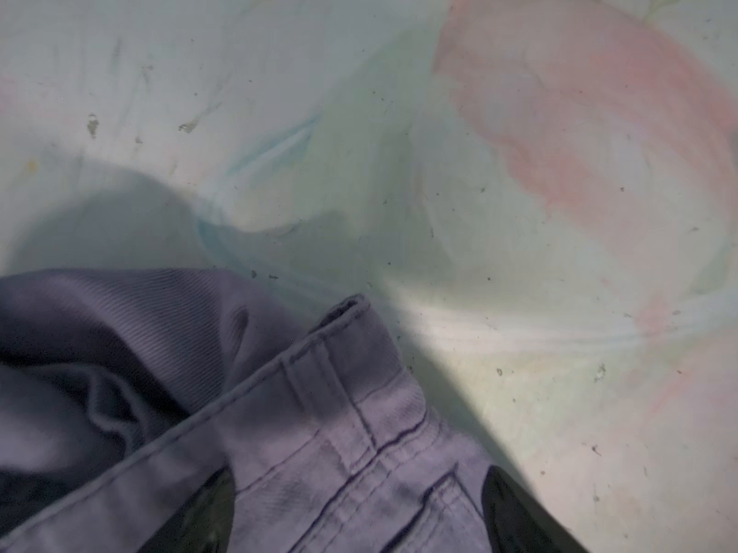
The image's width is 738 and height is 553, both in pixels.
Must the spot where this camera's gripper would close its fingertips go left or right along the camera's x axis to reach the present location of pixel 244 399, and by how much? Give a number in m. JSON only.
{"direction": "left", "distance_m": 0.037}

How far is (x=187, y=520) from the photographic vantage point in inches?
2.63

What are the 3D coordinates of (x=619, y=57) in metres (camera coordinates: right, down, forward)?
(0.102, -0.084, 0.138)

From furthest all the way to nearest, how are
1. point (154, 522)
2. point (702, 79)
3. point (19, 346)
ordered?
1. point (702, 79)
2. point (19, 346)
3. point (154, 522)

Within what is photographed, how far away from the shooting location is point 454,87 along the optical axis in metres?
0.137

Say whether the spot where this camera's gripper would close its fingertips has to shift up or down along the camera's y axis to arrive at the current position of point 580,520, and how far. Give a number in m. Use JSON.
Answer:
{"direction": "down", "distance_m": 0.061}

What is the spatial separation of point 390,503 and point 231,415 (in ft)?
0.256

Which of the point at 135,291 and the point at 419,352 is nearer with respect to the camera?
the point at 135,291

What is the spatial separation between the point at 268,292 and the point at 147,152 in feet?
0.259

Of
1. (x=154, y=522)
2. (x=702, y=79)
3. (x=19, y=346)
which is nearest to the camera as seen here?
(x=154, y=522)

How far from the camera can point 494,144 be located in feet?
0.458

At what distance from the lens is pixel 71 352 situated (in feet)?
0.392

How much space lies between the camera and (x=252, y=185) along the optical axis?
13.9 centimetres

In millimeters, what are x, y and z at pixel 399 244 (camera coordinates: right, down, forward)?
(13, -13, 142)

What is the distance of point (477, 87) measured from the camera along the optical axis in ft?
0.450

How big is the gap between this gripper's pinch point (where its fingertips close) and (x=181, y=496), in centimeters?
5.7

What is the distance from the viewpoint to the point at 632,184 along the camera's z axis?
14.2 cm

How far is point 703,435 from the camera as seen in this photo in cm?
15.4

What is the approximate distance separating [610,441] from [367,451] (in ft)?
0.416

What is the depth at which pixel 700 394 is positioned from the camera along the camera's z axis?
15.2cm

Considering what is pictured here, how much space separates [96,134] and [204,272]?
7.6 cm

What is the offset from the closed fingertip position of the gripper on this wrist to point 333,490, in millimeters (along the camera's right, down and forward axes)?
(-10, 20, 25)

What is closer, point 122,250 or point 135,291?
point 135,291

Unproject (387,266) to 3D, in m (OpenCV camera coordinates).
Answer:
(0.008, -0.004, 0.143)

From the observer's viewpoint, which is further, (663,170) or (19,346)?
(663,170)

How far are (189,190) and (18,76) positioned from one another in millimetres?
83

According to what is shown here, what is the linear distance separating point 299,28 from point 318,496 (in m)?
0.176
